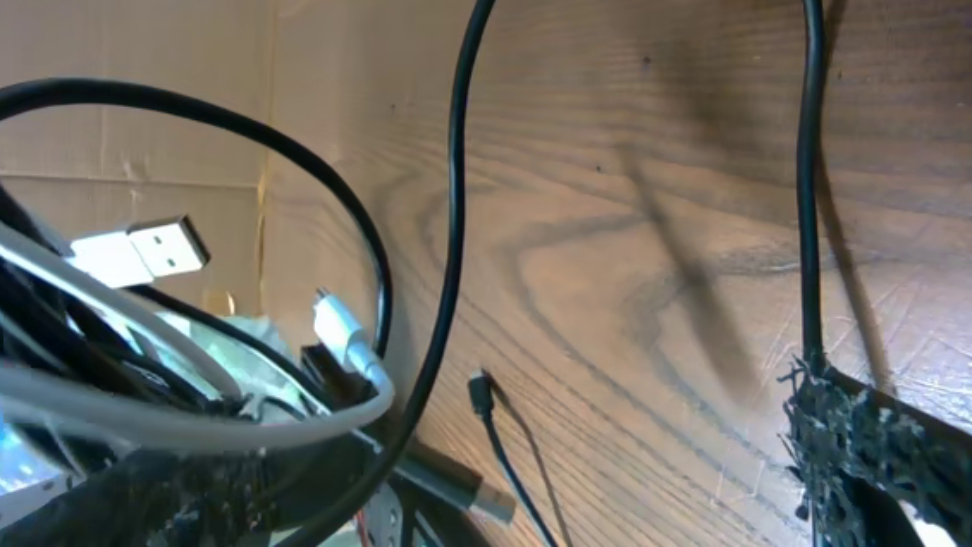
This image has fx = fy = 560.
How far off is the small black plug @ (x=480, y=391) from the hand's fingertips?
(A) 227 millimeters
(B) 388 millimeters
(A) 227 millimeters

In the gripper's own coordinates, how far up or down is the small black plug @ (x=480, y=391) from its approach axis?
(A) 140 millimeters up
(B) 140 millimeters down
(B) 140 millimeters down

